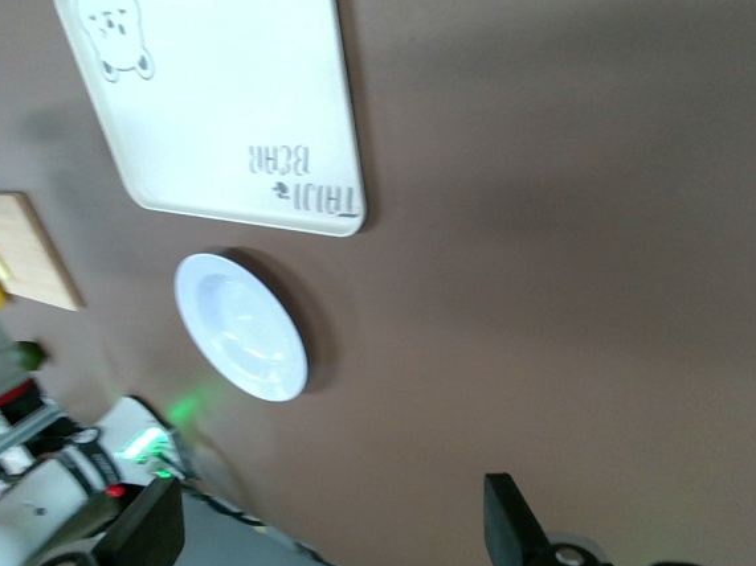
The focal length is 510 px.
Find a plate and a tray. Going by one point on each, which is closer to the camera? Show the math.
Plate: pixel (237, 323), depth ≈ 68.8 cm
Tray: pixel (216, 81), depth ≈ 50.1 cm
Comparison: 50.1 < 68.8
Closer to the camera: tray
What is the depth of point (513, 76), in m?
0.348
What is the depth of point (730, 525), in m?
0.426
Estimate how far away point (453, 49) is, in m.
0.362
